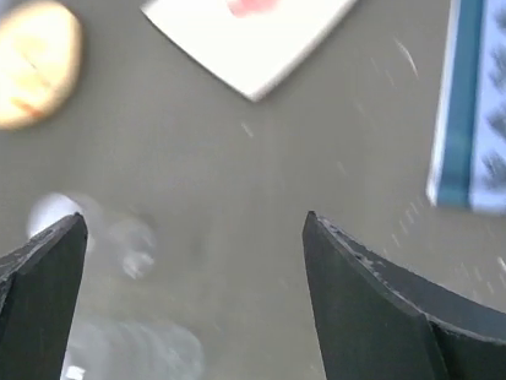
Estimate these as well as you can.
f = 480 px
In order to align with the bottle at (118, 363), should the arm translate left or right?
Left
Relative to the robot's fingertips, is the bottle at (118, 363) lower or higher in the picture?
Lower
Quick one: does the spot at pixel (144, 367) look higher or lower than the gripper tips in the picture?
Lower
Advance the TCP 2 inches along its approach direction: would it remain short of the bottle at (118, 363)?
No
